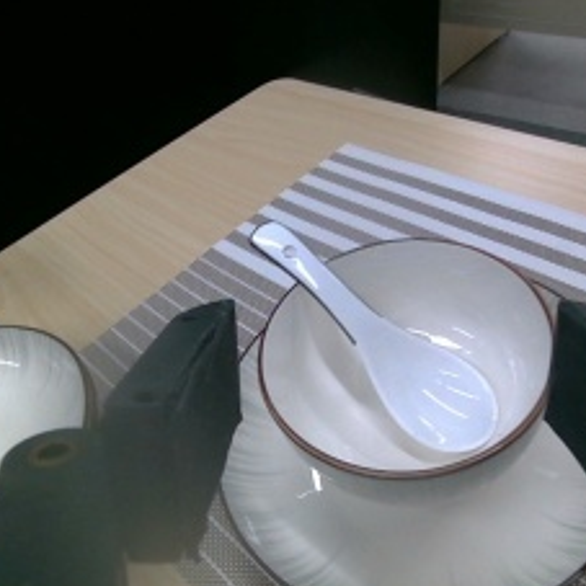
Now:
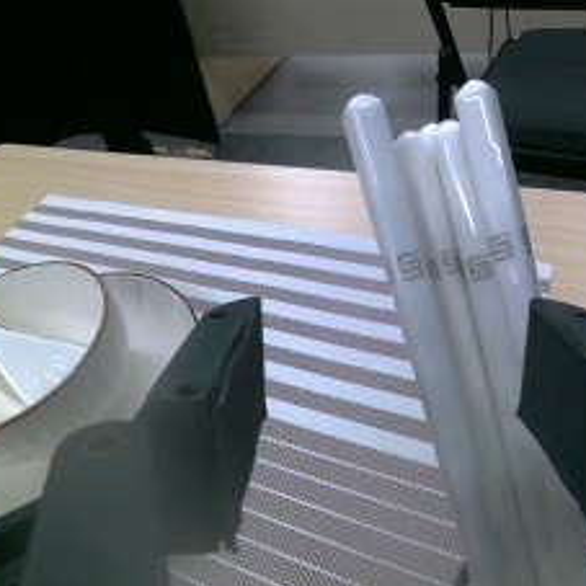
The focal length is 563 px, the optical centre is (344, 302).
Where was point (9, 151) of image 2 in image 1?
[293, 86]
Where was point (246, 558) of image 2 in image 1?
out of view
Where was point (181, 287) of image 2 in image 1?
hidden
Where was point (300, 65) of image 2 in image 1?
[522, 43]
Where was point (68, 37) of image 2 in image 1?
out of view
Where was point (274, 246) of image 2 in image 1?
out of view
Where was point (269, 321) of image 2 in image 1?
out of view
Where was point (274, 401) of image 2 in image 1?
out of view
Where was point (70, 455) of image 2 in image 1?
on the gripper
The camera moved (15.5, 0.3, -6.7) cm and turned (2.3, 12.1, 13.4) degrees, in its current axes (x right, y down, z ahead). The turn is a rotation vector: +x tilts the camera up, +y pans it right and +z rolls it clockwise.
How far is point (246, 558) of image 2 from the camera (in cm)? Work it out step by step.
Same point in image 1: out of view, so can't triangulate
Depth by eye ≈ 26.0 cm
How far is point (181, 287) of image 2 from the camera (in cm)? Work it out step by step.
Same point in image 1: hidden, so can't triangulate
Depth by eye ≈ 39.9 cm
